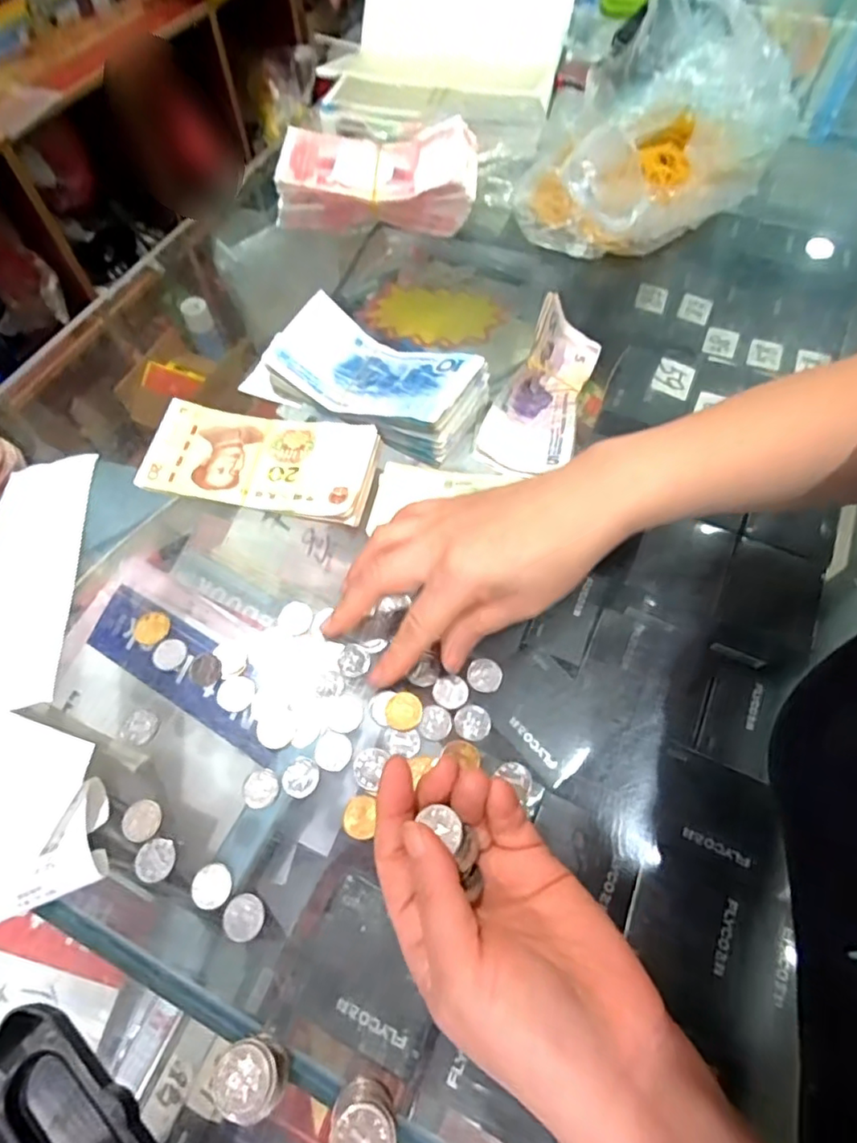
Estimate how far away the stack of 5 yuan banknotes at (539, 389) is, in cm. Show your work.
Endpoints: (559, 297), (479, 457)
True span ≈ 12.2 cm
Apparent span = √((559 - 479)² + (457 - 297)²) = 179 px
Focal length ≈ 580 px
Distance = focal length × true span / apparent span = 580 × 12.2 / 179 = 39.5 cm
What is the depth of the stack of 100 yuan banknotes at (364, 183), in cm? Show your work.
Endpoints: (274, 176), (478, 176)
True span ≈ 17.7 cm
Apparent span = 478 - 274 = 204 px
Distance = focal length × true span / apparent span = 580 × 17.7 / 204 = 50.3 cm
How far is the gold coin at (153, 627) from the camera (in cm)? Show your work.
Endpoints: (133, 629), (170, 629)
True span ≈ 2.1 cm
Apparent span = 170 - 133 = 37 px
Distance = focal length × true span / apparent span = 580 × 2.1 / 37 = 32.9 cm
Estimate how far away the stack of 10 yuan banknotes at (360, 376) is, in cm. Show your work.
Endpoints: (275, 335), (478, 420)
True span ≈ 15.1 cm
Apparent span = √((478 - 275)² + (420 - 335)²) = 220 px
Distance = focal length × true span / apparent span = 580 × 15.1 / 220 = 39.8 cm
